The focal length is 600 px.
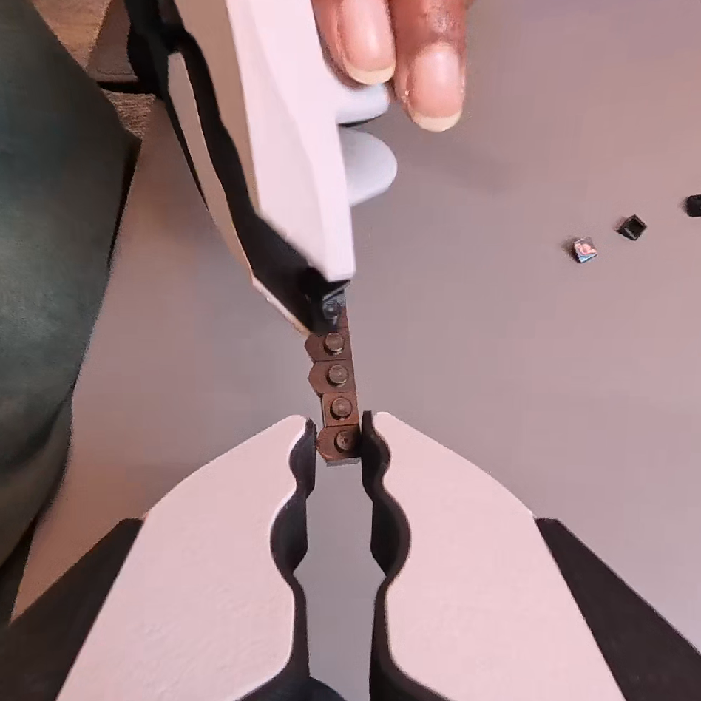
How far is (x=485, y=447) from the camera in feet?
0.826

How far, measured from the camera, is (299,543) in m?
0.101

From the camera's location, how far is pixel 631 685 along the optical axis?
0.207ft

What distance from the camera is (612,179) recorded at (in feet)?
0.954

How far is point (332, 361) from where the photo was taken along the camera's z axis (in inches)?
5.72

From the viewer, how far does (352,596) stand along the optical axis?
238 mm

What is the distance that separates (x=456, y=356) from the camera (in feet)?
0.895
